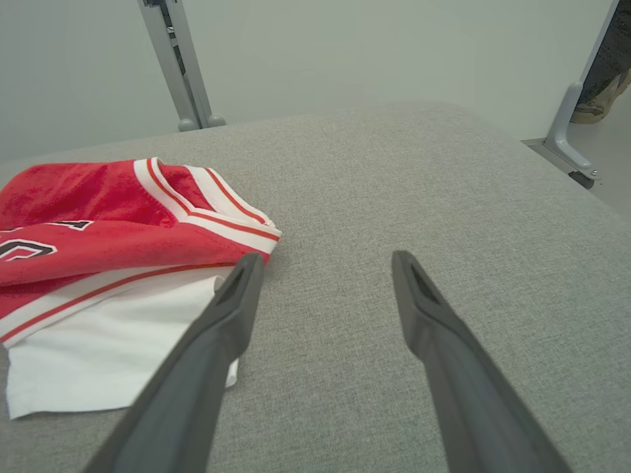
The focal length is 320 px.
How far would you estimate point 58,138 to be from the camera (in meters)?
0.72

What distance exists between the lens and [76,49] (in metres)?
0.63

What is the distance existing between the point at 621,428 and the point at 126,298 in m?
0.30

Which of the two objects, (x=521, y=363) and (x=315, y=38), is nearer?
(x=521, y=363)

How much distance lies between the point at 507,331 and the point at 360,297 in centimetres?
9.5

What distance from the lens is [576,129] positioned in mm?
1400

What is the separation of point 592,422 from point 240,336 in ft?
0.68

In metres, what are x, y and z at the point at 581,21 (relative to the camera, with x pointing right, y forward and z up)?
(0.650, 0.754, 0.527)

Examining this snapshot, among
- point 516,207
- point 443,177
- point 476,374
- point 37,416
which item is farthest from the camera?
point 443,177

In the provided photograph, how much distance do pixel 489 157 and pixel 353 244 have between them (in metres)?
0.21

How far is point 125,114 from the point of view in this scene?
2.387 ft

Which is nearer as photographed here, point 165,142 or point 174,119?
point 165,142

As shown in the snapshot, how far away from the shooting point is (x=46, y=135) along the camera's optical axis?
0.71 m

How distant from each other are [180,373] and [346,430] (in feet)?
0.45

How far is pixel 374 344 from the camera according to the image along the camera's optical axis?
0.654 ft

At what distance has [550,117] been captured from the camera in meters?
0.93

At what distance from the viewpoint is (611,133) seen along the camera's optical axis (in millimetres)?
1319

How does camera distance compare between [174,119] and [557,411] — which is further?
[174,119]

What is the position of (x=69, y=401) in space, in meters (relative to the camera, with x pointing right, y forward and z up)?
(-0.137, 0.175, -0.092)

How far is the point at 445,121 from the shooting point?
41.7 cm

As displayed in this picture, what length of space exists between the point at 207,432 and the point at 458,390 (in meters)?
0.05

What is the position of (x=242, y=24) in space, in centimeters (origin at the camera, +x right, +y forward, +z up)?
(-15.2, 66.2, 44.0)

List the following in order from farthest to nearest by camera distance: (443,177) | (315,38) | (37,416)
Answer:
1. (315,38)
2. (443,177)
3. (37,416)
